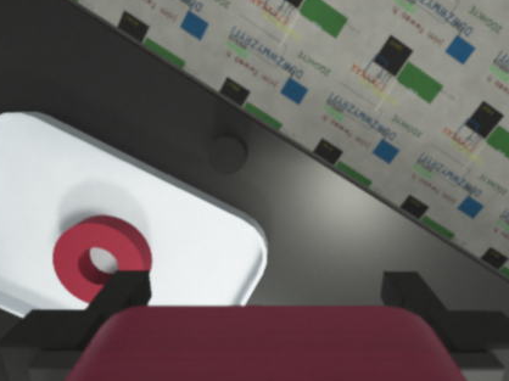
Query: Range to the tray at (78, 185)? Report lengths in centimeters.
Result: roughly 27.6cm
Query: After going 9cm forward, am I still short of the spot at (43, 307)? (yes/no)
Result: yes
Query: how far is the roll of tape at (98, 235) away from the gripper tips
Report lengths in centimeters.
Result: roughly 17.7cm
